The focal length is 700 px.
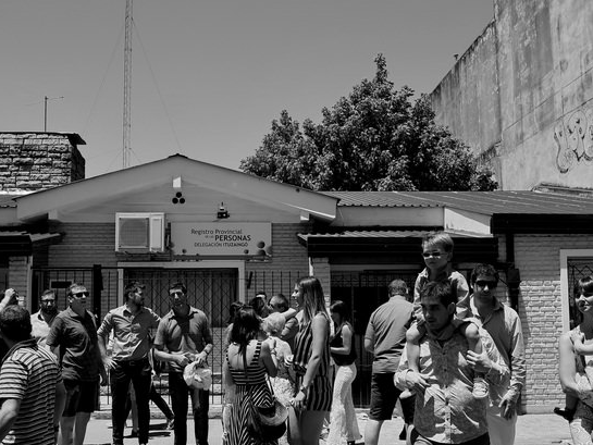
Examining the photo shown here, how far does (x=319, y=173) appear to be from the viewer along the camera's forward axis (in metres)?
21.9

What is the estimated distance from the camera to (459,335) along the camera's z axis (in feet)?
14.0

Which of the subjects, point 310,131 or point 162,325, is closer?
point 162,325

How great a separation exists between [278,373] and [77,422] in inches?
103

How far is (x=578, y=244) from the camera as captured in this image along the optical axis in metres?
11.3

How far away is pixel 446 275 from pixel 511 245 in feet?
21.0

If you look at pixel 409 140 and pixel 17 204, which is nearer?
pixel 17 204

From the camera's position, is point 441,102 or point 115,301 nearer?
point 115,301

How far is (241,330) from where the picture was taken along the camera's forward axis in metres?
5.44

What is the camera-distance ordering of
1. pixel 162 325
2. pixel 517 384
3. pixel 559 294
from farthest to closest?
pixel 559 294, pixel 162 325, pixel 517 384

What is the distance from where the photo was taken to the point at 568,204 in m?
14.4

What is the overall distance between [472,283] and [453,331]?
1.36 m

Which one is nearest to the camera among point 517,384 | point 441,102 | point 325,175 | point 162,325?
point 517,384

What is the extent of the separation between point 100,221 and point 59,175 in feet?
17.0

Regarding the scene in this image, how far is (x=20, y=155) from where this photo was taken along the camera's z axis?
54.8ft

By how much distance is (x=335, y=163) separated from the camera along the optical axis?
21.9 metres

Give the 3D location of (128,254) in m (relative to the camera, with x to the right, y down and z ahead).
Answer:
(-2.93, 0.55, 12.02)

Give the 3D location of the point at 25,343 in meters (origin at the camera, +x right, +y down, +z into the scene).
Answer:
(-1.66, 0.74, 4.15)

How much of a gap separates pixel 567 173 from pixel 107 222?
12.4 meters

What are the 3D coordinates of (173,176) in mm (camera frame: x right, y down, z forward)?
(-2159, -795, 12192)

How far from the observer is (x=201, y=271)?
40.6 ft

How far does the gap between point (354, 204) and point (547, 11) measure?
10.5m

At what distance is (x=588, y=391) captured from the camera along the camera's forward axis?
422 centimetres
